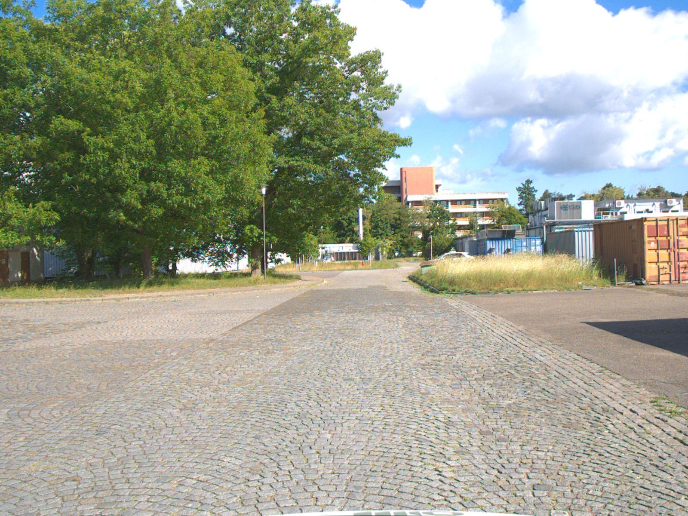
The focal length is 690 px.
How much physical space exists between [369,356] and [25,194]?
24.7 meters

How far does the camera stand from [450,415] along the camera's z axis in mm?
6729

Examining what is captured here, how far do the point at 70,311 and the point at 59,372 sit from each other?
14.5m

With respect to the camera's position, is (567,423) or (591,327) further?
(591,327)

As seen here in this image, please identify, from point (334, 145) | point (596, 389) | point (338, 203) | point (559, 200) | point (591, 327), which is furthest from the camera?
point (559, 200)

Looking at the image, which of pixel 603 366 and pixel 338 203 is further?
pixel 338 203

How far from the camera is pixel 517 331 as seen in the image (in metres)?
13.9

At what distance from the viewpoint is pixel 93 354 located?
11.6 metres

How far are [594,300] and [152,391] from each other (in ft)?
51.2

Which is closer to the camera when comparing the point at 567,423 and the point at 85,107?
the point at 567,423

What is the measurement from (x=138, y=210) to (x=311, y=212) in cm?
1674

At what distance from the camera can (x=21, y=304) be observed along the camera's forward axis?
91.8ft

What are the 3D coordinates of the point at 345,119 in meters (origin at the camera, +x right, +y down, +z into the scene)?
(0.13, -8.12, 42.80)

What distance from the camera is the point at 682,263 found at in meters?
27.0

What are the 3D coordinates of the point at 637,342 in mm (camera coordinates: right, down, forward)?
(4877, 1343, 11347)

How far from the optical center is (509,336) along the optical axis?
525 inches

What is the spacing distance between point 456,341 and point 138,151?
62.7 ft

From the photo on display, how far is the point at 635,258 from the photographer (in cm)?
2806

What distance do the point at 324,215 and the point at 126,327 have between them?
2750cm

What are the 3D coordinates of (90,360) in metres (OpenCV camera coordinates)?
(-3.95, 1.53, 11.02)

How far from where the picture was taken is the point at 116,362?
35.2 ft

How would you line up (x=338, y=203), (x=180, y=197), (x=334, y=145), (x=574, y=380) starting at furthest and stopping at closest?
(x=338, y=203), (x=334, y=145), (x=180, y=197), (x=574, y=380)

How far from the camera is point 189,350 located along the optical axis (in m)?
11.9
